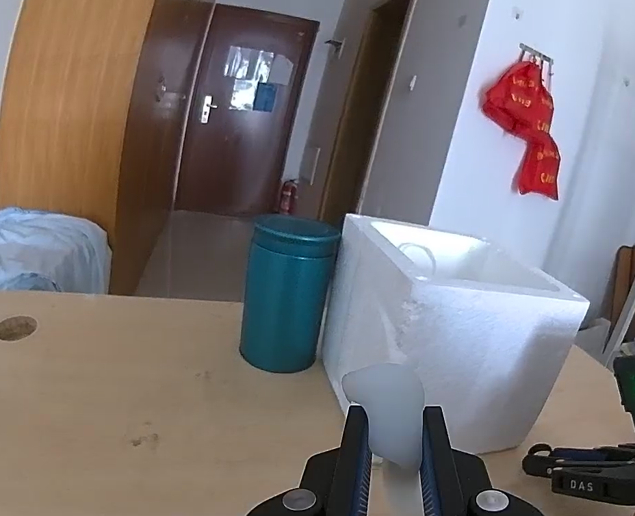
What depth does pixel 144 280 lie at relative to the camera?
2315 millimetres

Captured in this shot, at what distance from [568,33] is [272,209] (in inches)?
121.75

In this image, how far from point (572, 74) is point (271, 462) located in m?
2.046

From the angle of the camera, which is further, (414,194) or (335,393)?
(414,194)

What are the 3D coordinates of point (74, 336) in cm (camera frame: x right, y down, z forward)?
(-27.1, 7.5, 40.2)

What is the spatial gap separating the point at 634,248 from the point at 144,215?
2.871m

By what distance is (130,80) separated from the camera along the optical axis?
1.342 m

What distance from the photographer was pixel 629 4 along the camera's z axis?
1.489m

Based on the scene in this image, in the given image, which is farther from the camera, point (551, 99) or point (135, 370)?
point (551, 99)

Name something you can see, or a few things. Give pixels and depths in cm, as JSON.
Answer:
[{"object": "teal cylindrical canister", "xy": [287, 294], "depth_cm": 39.4}, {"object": "wooden worktop", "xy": [48, 450], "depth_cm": 24.9}]

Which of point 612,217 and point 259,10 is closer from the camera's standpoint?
point 612,217

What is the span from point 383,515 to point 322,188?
3.047 m

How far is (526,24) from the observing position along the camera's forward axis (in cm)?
146.1

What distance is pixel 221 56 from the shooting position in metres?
3.526

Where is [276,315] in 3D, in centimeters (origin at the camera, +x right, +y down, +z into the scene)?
(-3.9, 5.5, 40.1)

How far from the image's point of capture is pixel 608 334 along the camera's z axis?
6.296 feet

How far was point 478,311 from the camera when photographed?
266mm

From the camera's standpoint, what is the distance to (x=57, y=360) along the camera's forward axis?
0.355 m
